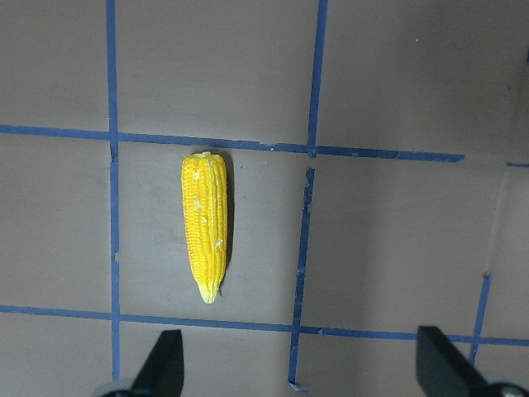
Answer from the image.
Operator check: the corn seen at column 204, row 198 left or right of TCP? For the corn seen at column 204, row 198, it's left.
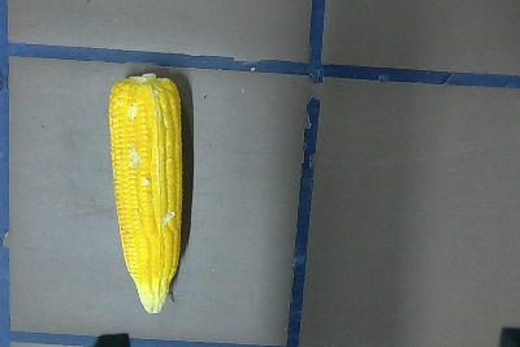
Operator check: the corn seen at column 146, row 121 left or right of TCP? For the corn seen at column 146, row 121, it's left.
